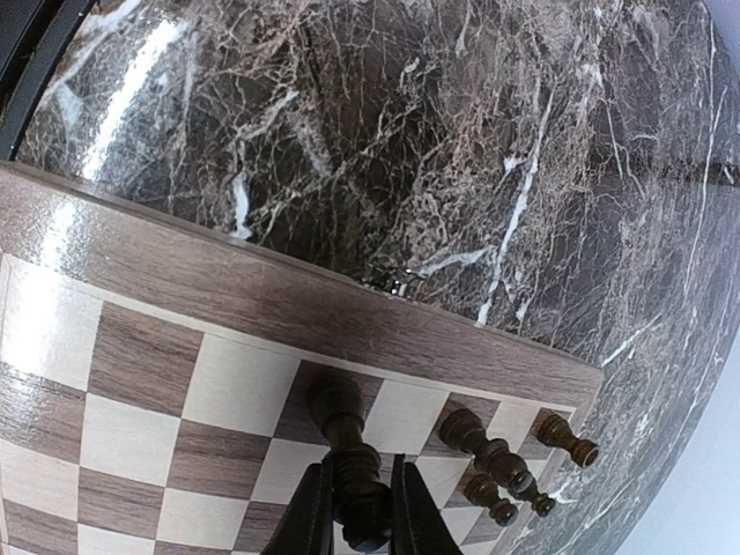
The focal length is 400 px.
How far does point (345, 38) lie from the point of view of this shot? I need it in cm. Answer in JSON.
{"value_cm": 12.3}
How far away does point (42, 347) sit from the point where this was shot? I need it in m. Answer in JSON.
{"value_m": 0.087}
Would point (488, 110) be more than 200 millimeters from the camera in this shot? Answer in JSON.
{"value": false}
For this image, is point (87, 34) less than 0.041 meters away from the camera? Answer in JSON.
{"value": false}
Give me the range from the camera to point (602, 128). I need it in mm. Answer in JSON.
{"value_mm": 180}
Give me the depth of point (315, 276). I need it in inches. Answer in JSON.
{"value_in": 4.5}
